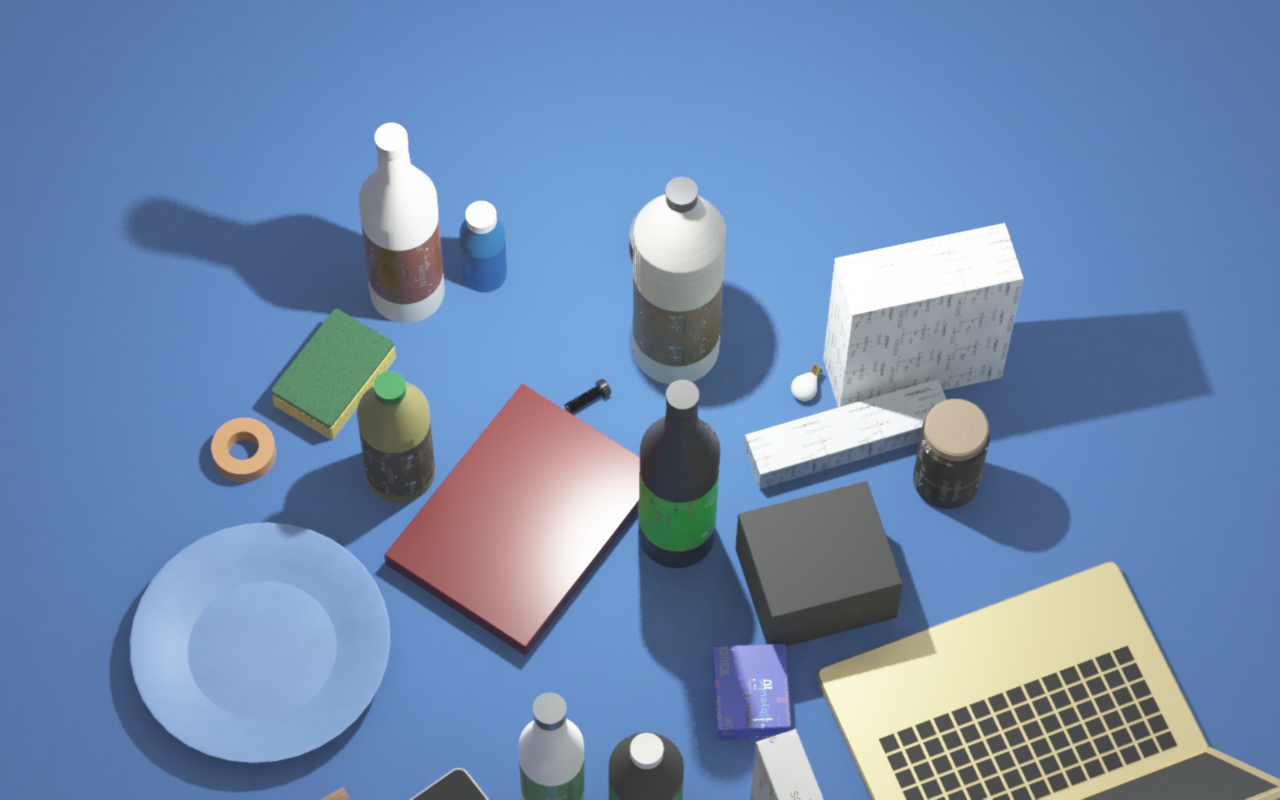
How far away does the bottle at [396, 439] sit from the point where this was shot? Round it. Spell it out.
Three hundred thirty-one centimetres.

From this vantage point, how far off is the surface at [336, 678]? Round it. Spell it out.
Three hundred thirty-four centimetres.

Distance of the bulb at [806, 384] from the lens? Round it. Spell it out.
Three hundred forty-six centimetres.

Work out how far the box at [841, 434] is from the camera's viewpoint. Round it. Spell it out.
Three hundred forty-three centimetres.

What's the depth to the surface at [564, 403]? Round it. Spell it out.
Three hundred forty-eight centimetres.

